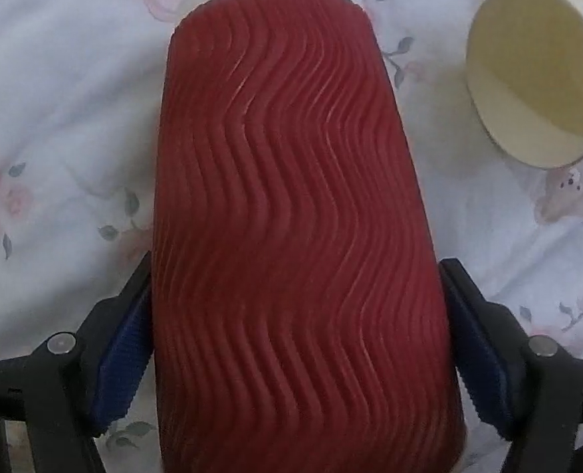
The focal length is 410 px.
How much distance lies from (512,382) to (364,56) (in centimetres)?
7.9

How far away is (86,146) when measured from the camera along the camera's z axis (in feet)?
0.408

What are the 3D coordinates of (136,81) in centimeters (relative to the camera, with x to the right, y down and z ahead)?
(-5.4, -5.1, 12.6)

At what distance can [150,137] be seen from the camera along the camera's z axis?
12.9 centimetres

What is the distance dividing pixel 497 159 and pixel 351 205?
111mm

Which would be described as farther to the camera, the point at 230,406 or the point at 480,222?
the point at 480,222

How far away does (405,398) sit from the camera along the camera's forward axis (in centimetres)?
7.2

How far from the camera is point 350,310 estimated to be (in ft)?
0.237

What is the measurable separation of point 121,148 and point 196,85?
0.188 ft

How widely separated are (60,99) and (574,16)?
0.174 metres

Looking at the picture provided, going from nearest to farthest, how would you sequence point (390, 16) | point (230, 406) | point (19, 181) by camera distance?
point (230, 406), point (19, 181), point (390, 16)

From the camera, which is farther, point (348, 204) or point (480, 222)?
point (480, 222)

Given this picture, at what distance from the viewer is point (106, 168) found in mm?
126

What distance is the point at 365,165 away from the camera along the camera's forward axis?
81mm

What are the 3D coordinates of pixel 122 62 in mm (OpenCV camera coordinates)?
(-60, -58, 125)

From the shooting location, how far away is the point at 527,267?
0.157m

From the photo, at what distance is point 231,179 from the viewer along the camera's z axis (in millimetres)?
77
